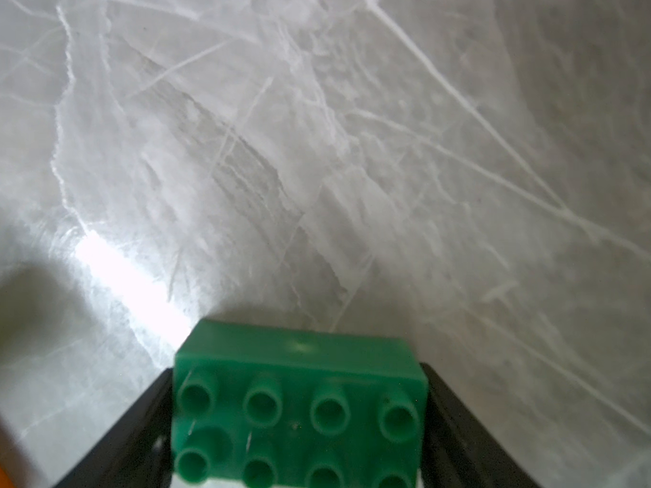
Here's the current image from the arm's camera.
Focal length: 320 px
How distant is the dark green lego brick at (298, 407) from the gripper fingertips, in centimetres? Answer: 1.7 centimeters
